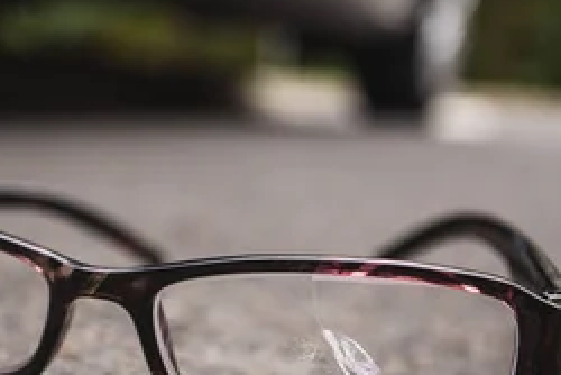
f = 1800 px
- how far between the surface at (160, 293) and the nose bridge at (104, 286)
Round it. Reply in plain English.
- Roughly 1cm in a straight line.
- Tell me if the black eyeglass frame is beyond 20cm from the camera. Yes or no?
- Yes.
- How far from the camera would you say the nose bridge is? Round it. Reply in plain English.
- Estimated at 28cm.
